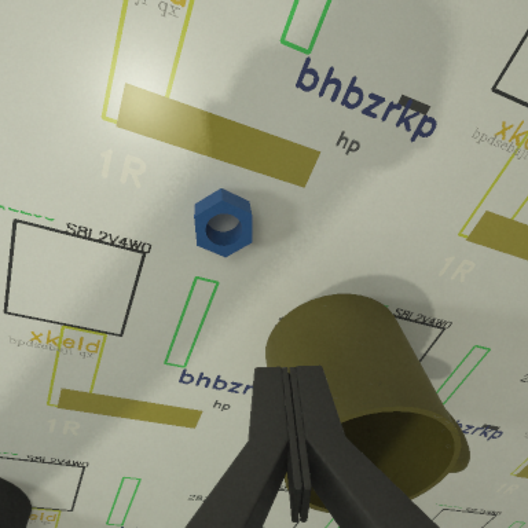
Along the direction of approach, how far does the nut lie ahead of the tips? Spell it out. Answer: Ten centimetres
Does reaching the nut mean moving the hand left or right? Answer: Left
Looking at the gripper, is the mug off to its left or its right? Answer: Right
For the next grasp on the spot at <129, 355>, shift left or shift right? Answer: Left
How much more must the gripper move forward for its fingers to be level with the mug? Spell it out. Answer: Five centimetres
Quick one: depth of the spot at <469, 321>? Spell it out. Answer: Twenty-seven centimetres
